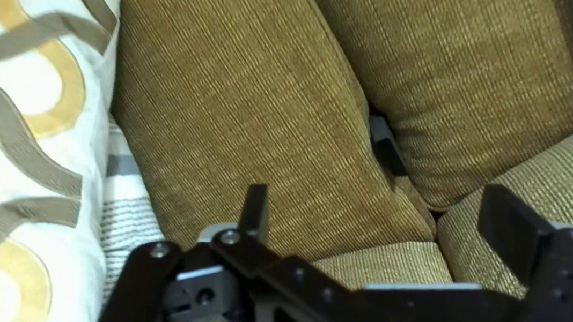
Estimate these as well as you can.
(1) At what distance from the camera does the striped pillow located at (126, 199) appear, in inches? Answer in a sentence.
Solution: The depth of the striped pillow located at (126, 199) is 16.2 inches.
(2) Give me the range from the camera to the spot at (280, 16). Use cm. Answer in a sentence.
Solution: The z-distance from the camera to the spot at (280, 16) is 35.6 centimeters.
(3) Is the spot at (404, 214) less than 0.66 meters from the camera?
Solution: Yep
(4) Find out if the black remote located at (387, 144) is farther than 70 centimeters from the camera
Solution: Nope
